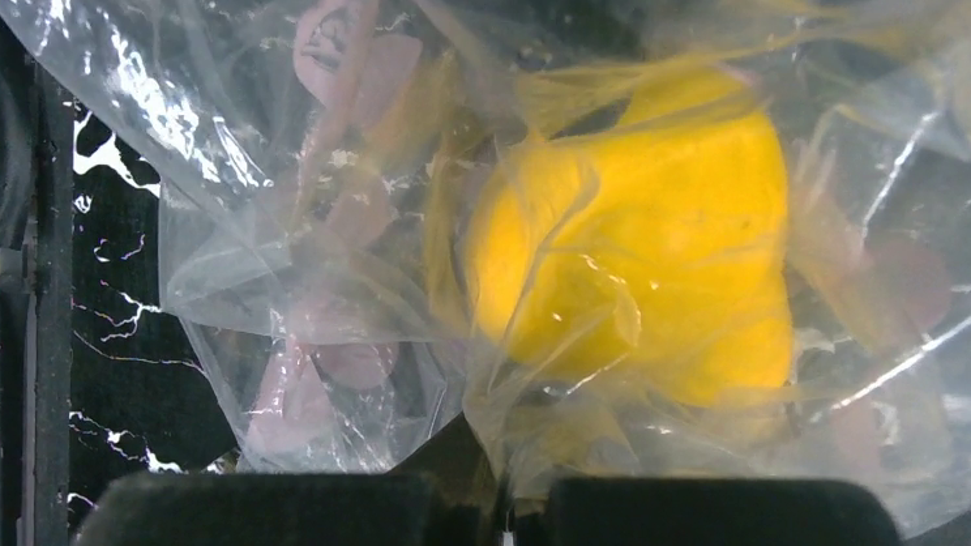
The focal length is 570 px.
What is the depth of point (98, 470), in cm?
22.5
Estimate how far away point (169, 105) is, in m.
0.178
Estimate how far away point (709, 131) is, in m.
0.121
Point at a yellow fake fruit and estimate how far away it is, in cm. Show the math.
Position in the image: (628, 222)
Edges: (467, 246), (784, 235)
Span in the image = sqrt((784 - 467)**2 + (246 - 235)**2) = 317 px
Real span ~ 7.2 cm
Distance from the camera = focal length * real span / span in the image = 570 * 7.2 / 317 = 12.9 cm
